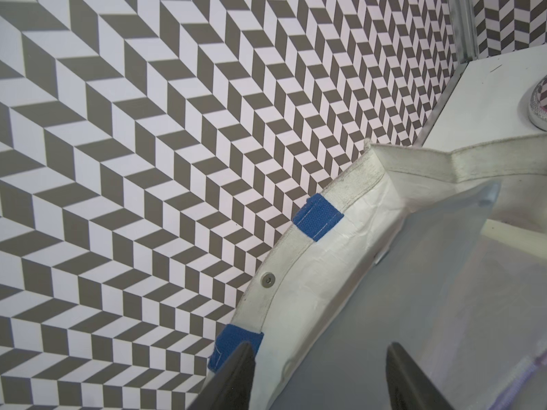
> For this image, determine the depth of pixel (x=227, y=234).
~347 millimeters
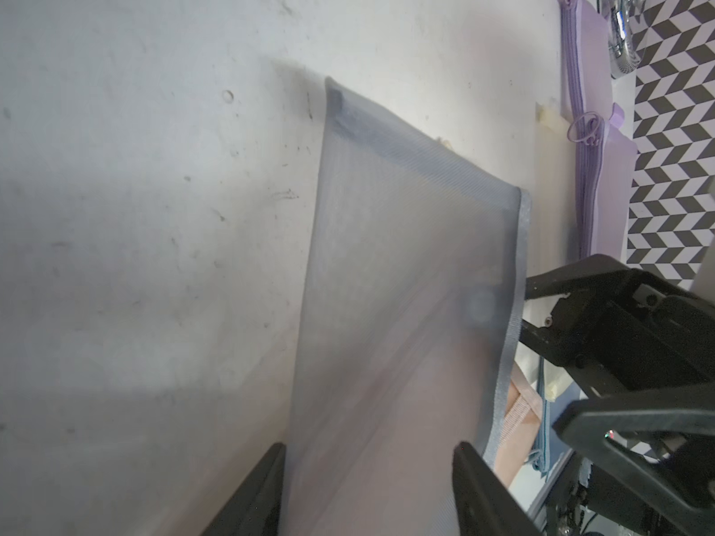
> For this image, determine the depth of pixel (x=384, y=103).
~140 millimeters
